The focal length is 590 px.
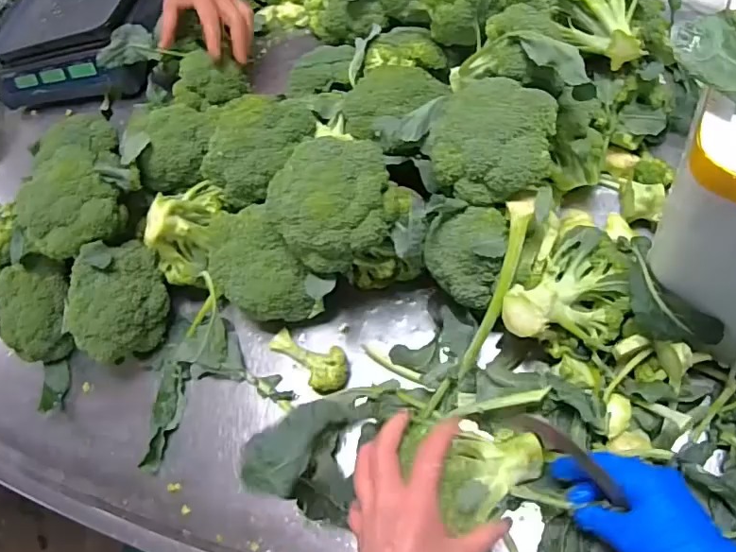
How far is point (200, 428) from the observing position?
1.840 feet

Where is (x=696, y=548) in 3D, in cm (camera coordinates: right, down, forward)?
(20.7, 17.1, 29.9)

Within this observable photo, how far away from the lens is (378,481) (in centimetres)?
38.3

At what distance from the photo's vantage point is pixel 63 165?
1.669ft

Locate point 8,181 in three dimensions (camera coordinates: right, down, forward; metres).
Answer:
(-0.586, -0.168, 0.809)

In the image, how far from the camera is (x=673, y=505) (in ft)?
1.060

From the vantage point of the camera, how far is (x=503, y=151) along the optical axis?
17.00 inches

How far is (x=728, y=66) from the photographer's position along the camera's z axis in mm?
251

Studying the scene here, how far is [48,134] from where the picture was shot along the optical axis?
1.940 ft

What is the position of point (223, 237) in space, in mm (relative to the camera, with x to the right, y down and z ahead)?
(-132, -37, 524)

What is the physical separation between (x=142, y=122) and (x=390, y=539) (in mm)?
455

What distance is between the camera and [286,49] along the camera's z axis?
76.4cm

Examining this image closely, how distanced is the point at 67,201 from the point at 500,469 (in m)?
0.458

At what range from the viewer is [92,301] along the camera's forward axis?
52.6 cm
